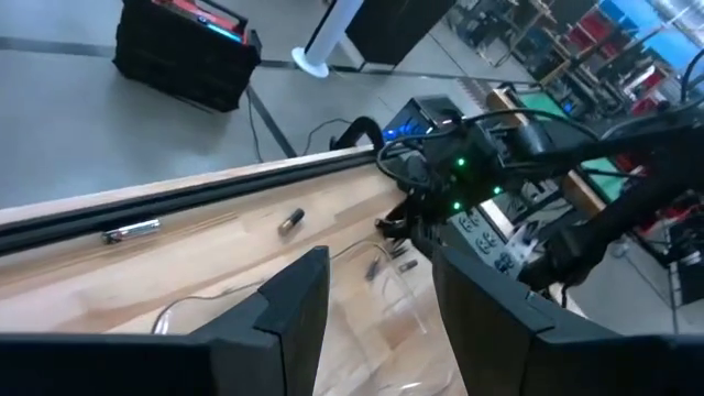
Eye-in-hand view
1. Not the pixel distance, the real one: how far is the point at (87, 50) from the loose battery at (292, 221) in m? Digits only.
1.70
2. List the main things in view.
gripper fingers, wooden table, batteries, robot arm, cables, black bag, power outlets, white post
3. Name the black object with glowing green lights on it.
a robot arm
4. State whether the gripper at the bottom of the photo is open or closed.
The gripper is open.
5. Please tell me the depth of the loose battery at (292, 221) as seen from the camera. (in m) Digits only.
0.48
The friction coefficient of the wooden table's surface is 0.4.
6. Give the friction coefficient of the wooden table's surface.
0.4
